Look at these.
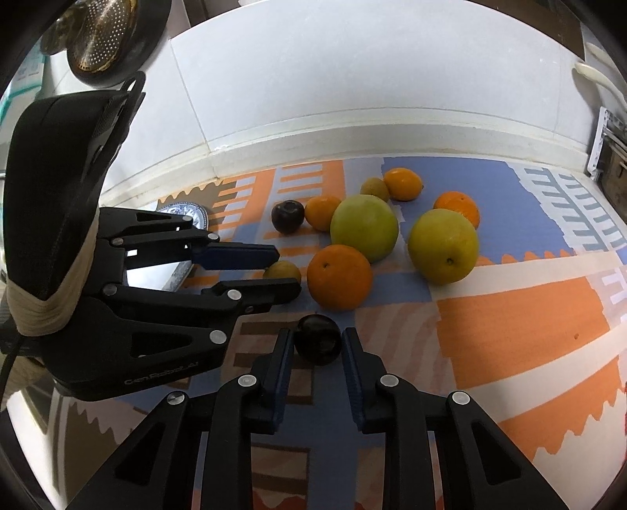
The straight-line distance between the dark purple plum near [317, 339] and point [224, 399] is 61 mm.
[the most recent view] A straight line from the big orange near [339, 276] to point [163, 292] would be 92 mm long.
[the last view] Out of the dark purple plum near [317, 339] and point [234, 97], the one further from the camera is point [234, 97].
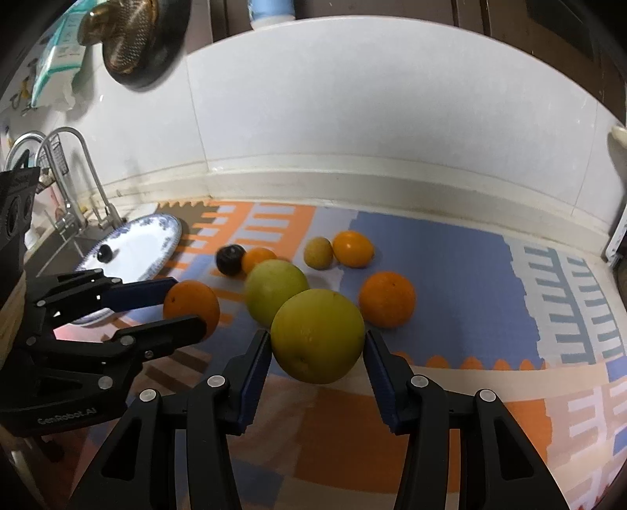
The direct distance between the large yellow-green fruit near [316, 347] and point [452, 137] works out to 277 mm.
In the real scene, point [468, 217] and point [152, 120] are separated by 523 mm, point to point.
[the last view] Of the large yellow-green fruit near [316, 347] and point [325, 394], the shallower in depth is the large yellow-green fruit near [316, 347].
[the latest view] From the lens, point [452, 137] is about 221 mm away.
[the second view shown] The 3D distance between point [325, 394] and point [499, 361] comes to 133 mm.
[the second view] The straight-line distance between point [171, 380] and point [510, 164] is 421 mm.
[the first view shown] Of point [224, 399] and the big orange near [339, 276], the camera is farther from the big orange near [339, 276].
